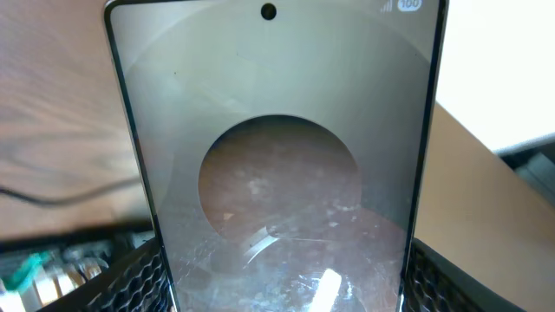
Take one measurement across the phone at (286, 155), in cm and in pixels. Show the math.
Actual size ≈ 8.1 cm
Edge pixels: (136, 155), (424, 155)
Size in the image = 424 − 136 = 288 px
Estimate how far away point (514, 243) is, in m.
0.758
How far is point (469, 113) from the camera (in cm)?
78.5
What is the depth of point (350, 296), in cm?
9.7
